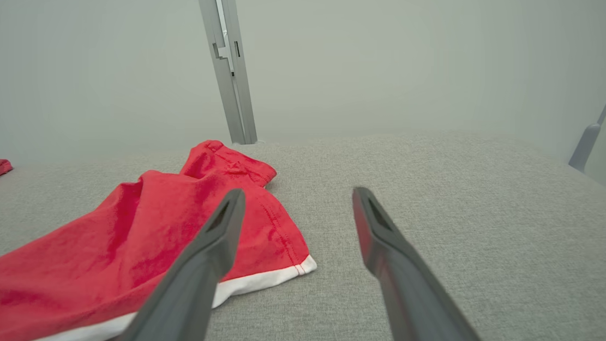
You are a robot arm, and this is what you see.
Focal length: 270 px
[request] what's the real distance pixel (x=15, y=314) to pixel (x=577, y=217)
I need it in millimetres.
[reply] 465 mm
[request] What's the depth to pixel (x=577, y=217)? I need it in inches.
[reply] 10.5 in
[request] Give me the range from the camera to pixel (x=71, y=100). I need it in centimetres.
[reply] 69.9 cm
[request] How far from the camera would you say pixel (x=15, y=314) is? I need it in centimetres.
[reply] 14.7 cm
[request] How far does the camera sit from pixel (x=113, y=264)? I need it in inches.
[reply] 7.7 in
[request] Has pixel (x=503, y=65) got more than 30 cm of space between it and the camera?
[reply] yes
